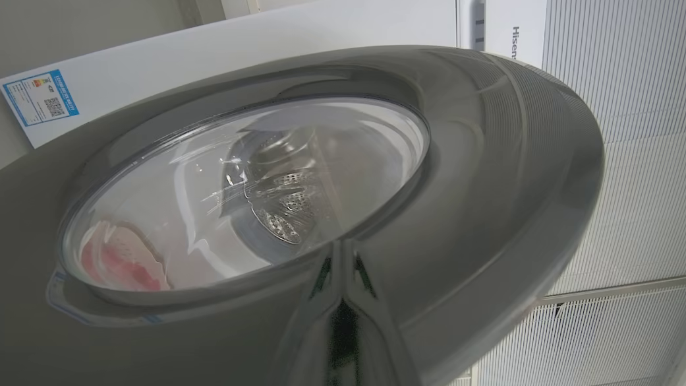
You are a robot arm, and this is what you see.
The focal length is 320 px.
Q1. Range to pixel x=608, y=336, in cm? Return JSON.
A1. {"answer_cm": 163}

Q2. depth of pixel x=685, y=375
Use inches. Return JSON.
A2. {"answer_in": 64}

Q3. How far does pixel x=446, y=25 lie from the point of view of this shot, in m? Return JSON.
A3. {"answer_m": 0.44}

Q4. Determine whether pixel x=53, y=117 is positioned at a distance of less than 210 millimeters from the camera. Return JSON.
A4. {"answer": false}

